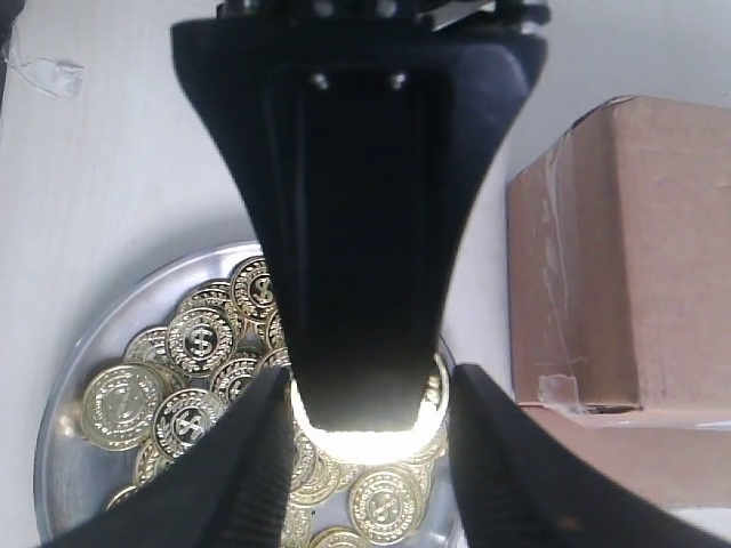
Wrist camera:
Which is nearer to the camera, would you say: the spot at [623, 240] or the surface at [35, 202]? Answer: The spot at [623, 240]
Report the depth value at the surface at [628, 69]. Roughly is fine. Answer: Approx. 38cm
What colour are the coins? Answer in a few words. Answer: Gold with dark details
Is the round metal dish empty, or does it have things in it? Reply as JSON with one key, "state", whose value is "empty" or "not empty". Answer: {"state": "not empty"}
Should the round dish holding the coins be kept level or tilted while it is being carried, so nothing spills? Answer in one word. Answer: Level
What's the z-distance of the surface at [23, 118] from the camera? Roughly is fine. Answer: Approx. 29cm
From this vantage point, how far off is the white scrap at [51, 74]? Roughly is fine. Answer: Approx. 30cm
